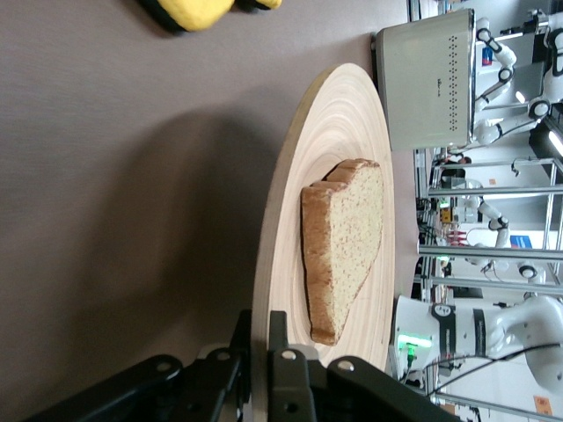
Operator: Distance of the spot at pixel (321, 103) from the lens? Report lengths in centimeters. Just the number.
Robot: 18.2
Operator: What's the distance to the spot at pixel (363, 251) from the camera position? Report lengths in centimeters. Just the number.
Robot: 26.7
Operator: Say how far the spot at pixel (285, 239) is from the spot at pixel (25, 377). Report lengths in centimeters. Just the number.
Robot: 12.4
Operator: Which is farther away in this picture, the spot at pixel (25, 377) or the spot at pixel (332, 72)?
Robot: spot at pixel (332, 72)
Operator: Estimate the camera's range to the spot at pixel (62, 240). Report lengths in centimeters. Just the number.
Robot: 14.0
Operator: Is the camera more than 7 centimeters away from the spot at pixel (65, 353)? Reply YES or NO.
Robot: YES
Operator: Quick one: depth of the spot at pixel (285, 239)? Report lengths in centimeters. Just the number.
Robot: 18.6
